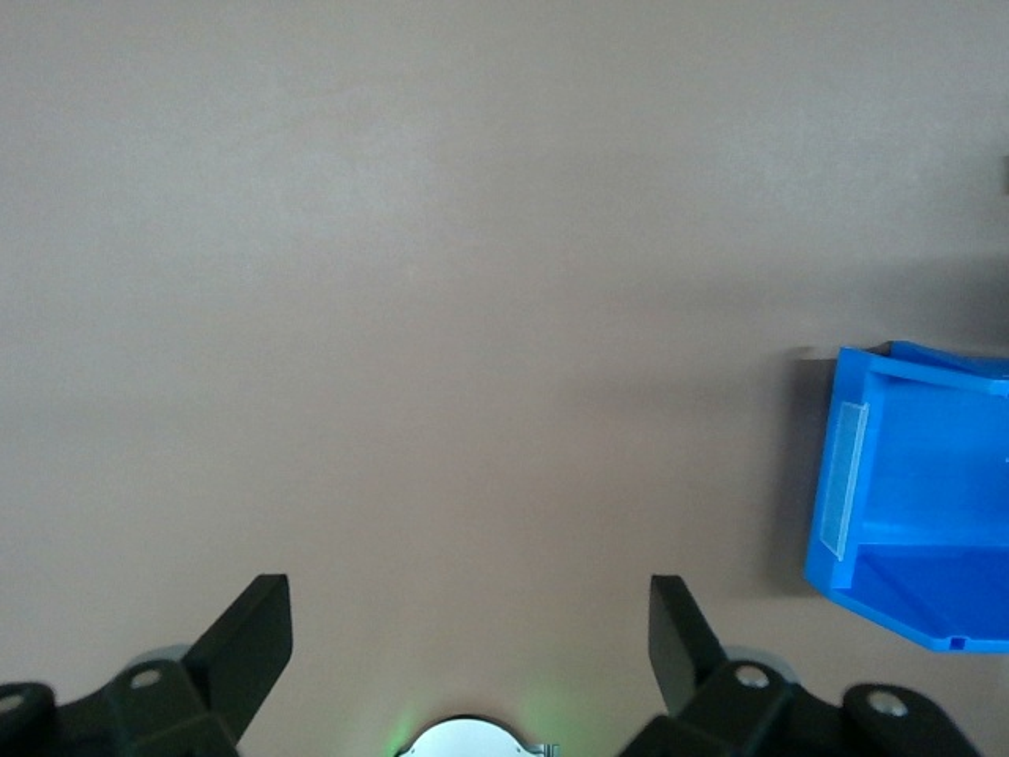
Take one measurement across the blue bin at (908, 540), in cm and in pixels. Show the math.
Actual size ≈ 26.7 cm
Edge pixels: (907, 343), (907, 636)
Size in the image = 636 − 343 = 293 px
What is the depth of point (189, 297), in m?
0.592
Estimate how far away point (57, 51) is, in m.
0.541
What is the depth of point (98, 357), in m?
0.609
